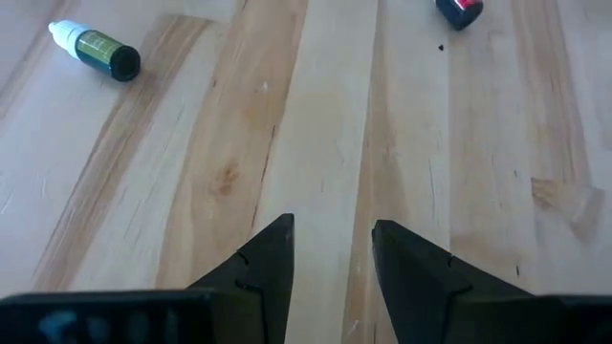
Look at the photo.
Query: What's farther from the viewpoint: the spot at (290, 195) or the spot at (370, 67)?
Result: spot at (370, 67)
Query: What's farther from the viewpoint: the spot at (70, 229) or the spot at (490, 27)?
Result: spot at (490, 27)
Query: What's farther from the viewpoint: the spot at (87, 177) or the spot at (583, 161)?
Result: spot at (583, 161)
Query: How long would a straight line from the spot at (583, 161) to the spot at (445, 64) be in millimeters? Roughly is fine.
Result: 102
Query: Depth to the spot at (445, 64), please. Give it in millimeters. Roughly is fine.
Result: 199
